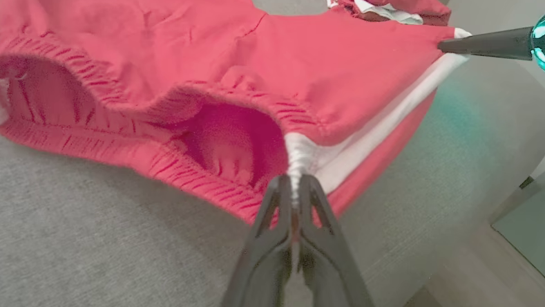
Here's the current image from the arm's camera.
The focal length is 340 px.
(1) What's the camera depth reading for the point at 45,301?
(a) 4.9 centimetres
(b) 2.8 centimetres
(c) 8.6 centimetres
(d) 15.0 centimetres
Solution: (d)
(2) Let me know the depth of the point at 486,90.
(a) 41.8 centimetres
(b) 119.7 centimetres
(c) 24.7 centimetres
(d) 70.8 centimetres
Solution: (a)
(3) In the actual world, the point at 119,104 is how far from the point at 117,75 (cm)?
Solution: 2.1 centimetres
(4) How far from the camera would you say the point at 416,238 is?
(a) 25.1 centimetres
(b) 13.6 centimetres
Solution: (a)
